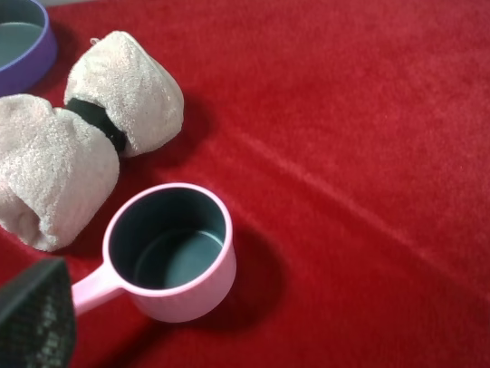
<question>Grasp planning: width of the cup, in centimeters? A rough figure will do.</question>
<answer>9 centimetres.</answer>
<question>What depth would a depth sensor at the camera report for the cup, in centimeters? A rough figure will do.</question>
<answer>42 centimetres.</answer>
